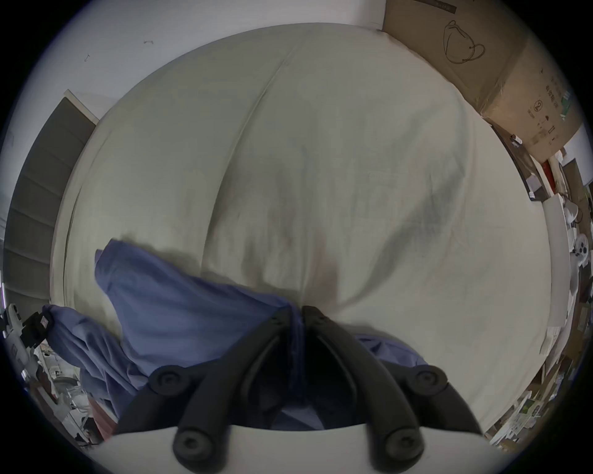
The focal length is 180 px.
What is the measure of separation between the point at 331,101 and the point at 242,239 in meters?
0.163

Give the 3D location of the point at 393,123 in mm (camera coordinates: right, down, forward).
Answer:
(96, -113, 132)

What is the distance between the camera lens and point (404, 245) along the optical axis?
0.352 ft

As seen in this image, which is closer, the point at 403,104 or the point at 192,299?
the point at 192,299

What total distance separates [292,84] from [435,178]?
0.187 metres

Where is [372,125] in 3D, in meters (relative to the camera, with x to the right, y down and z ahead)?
(0.072, -0.105, 0.133)

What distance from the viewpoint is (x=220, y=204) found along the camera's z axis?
12.6 centimetres

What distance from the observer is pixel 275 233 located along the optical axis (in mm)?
117

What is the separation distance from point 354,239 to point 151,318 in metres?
0.177

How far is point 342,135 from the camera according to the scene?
131 mm

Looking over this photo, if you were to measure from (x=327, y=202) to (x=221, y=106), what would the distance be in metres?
0.178

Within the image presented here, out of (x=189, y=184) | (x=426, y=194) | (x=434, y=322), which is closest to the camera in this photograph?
(x=434, y=322)

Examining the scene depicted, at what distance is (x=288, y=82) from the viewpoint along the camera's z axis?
6.27 inches

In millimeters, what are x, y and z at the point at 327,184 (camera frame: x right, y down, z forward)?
(22, -38, 121)

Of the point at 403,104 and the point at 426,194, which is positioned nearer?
the point at 426,194

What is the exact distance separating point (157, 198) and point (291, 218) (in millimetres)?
139

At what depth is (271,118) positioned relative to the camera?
0.143 m

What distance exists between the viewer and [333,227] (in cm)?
11.4

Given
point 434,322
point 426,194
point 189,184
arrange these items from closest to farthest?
point 434,322 → point 426,194 → point 189,184

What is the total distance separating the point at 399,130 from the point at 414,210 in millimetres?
86

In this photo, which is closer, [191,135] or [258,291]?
[258,291]

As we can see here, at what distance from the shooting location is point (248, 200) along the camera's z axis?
0.124 meters

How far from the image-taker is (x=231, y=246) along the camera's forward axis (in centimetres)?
11.8
